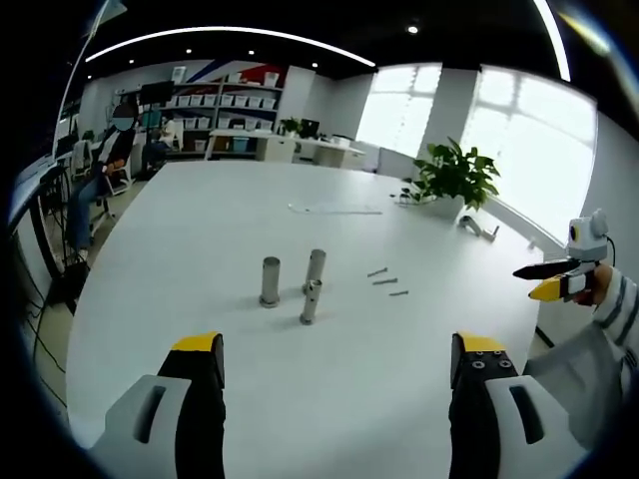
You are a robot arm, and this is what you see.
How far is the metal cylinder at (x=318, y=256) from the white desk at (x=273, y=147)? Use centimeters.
roughly 281.9 cm
